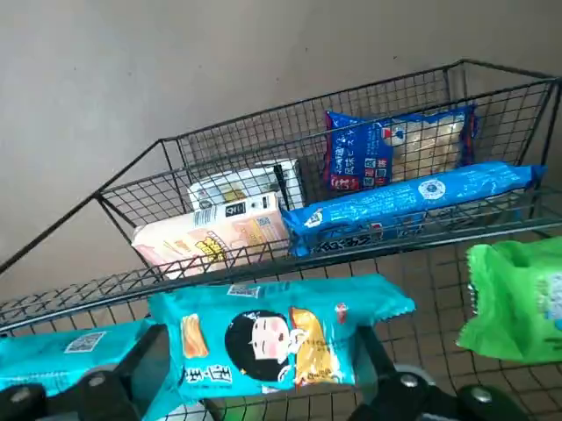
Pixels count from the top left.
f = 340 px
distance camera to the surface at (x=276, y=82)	19.2 inches.
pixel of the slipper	Can't see any slipper.
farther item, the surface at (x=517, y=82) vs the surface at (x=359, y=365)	The surface at (x=517, y=82).
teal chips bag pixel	(x=281, y=338)
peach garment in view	No.
